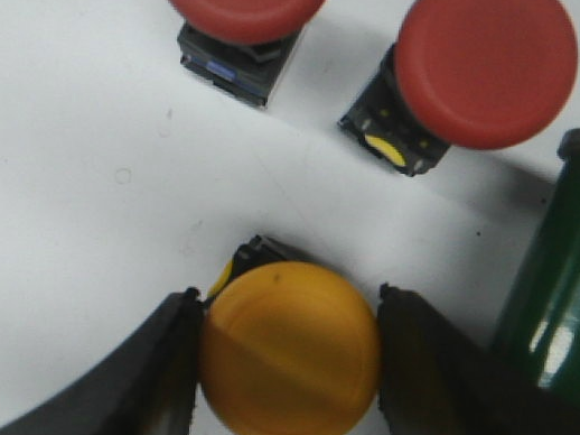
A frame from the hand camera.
> the depth at the surface at column 74, row 278?
Looks like 18.3 cm.
> the depth at the surface at column 27, row 140?
Looks like 18.1 cm.
> the depth at the surface at column 387, row 141?
Looks like 15.1 cm.
> the depth at the surface at column 573, row 212?
Looks like 12.6 cm.
> the depth at the surface at column 319, row 315?
Looks like 11.8 cm.
> the depth at the surface at column 170, row 33?
Looks like 18.4 cm.
> How far into the scene is the surface at column 213, row 232, counting from the camera?
18.6 cm or so.
> Distance, the surface at column 74, row 278 to the surface at column 573, row 212?
Roughly 14.9 cm.
